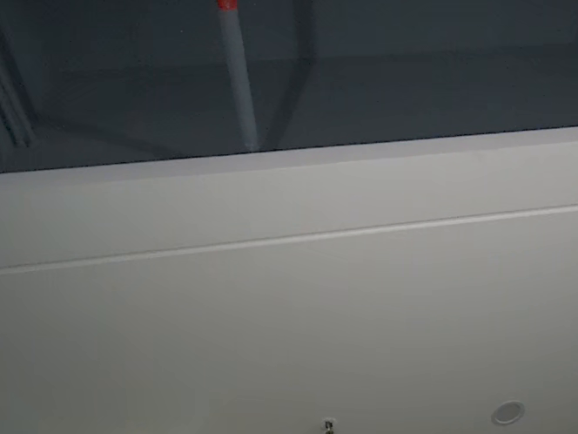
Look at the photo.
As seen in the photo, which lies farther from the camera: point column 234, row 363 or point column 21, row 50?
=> Point column 21, row 50.
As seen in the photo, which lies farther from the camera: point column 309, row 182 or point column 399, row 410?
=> Point column 399, row 410.
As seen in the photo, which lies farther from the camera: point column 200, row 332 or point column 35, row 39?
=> Point column 35, row 39.
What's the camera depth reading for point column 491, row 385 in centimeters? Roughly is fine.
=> 204 cm.
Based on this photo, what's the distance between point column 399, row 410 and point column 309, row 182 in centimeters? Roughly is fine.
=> 94 cm.
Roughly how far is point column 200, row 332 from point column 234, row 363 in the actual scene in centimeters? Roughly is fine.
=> 16 cm.
